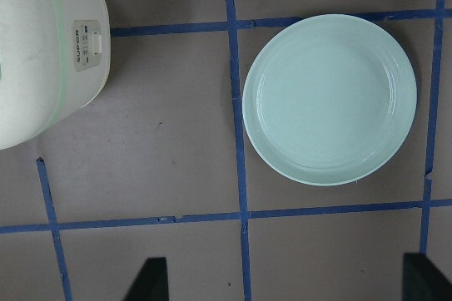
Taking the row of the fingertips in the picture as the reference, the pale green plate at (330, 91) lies above it.
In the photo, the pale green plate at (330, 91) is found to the right of the gripper.
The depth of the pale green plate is 0.456 m.
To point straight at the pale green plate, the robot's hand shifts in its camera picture up.
